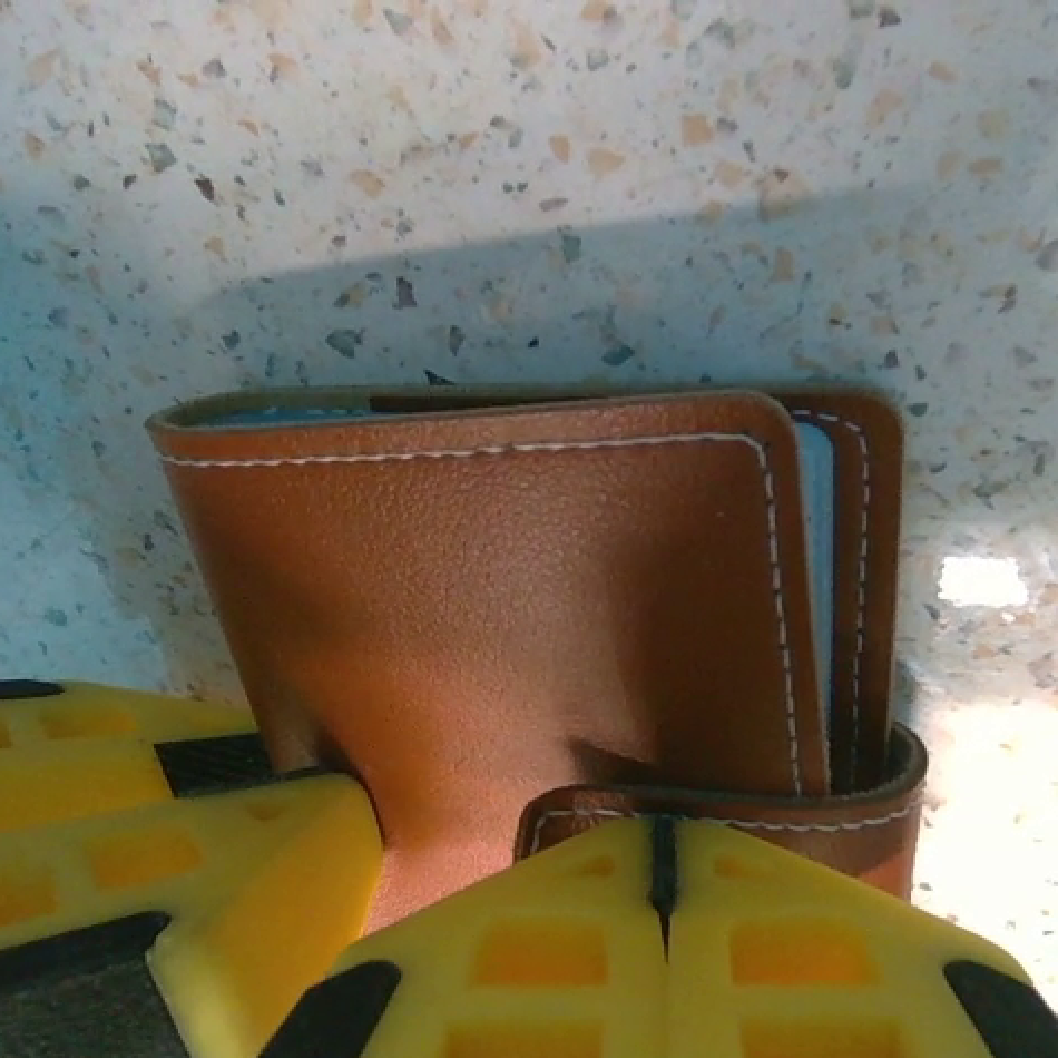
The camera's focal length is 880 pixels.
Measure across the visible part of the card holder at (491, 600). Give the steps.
Real size ≈ 7.6 cm
Opposite edges: (237, 664), (892, 615)
Size in pixels = √((892 - 237)² + (664 - 615)²) = 657 px
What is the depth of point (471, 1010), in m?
0.058
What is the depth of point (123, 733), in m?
0.110
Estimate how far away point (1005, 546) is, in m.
0.093
